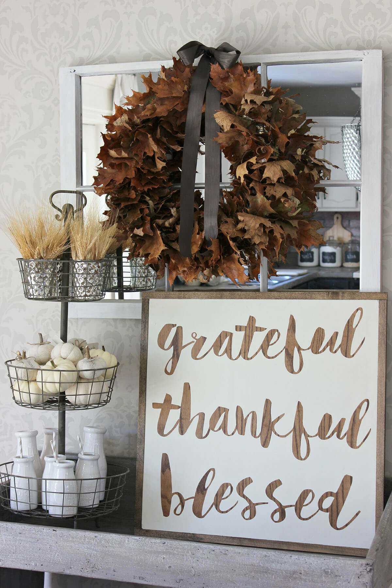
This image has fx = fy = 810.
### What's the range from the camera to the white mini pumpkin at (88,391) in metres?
2.00 m

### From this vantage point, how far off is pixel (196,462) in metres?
2.08 m

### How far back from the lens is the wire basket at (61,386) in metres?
1.98 m

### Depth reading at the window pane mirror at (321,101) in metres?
2.14 m

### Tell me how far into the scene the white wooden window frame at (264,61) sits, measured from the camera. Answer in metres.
2.15 m

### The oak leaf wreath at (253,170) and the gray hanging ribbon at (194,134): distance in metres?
0.18 m

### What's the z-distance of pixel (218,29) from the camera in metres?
2.21 m

